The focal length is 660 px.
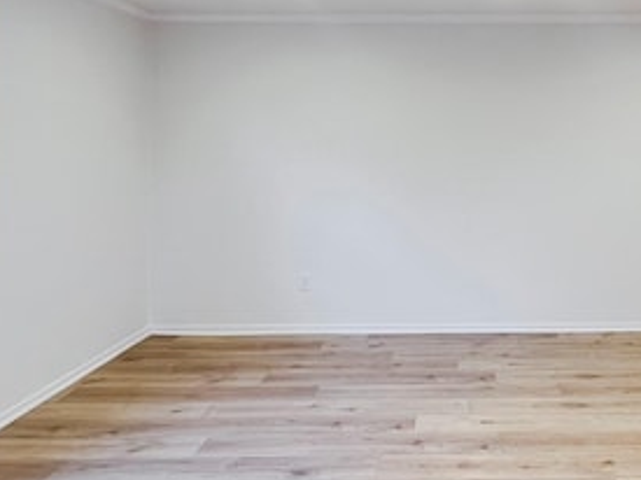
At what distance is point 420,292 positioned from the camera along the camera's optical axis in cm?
462

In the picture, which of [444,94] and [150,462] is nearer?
[150,462]

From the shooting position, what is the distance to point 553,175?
14.1 ft

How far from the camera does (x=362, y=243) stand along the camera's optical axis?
15.3ft

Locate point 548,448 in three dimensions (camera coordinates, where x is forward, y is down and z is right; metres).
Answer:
(2.87, 0.89, 1.01)

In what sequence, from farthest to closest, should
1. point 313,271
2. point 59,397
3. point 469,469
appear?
point 313,271
point 59,397
point 469,469

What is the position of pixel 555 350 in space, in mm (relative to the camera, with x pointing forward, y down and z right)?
(4083, 693, 1499)

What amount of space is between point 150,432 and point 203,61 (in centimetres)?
246

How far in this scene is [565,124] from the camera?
424 centimetres

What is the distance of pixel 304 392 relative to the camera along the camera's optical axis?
12.3ft

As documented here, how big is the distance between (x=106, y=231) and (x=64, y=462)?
156cm

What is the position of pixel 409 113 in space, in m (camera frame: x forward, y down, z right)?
(4.45, -0.88, 0.62)

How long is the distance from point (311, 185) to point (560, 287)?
6.12 feet

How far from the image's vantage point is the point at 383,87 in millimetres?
4458

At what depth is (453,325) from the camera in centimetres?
459

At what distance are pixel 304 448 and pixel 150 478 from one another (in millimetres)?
603

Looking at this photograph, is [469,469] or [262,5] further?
[262,5]

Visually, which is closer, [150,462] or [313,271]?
[150,462]

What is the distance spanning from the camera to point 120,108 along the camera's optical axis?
4.41m

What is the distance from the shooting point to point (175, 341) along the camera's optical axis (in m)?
4.82

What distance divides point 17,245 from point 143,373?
3.50 feet

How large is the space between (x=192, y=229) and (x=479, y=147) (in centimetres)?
206

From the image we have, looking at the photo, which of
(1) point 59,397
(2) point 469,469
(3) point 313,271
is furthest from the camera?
(3) point 313,271
